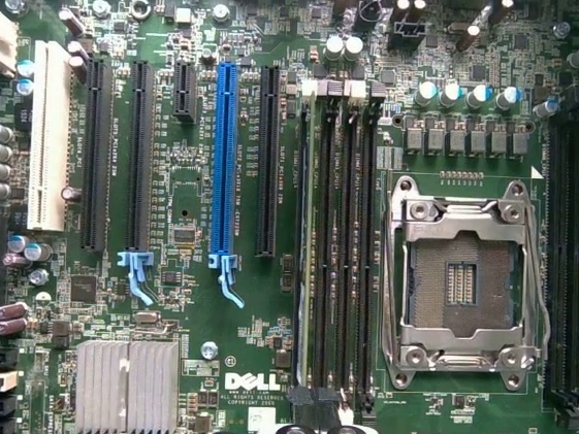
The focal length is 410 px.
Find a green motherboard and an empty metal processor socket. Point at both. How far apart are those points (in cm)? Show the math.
Green motherboard: at (191, 203), depth ≈ 19.8 cm
Empty metal processor socket: at (467, 277), depth ≈ 19.9 cm
Gap across the image ≈ 13.9 cm
Depth gap = 19.9 - 19.8 = 0.1 cm
Straight-line distance = sqrt(gap across the image^2 + depth gap^2) = sqrt(13.9^2 + 0.1^2) = 13.9 cm
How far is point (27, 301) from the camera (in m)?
0.194
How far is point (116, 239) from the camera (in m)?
0.196
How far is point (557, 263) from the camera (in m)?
0.197
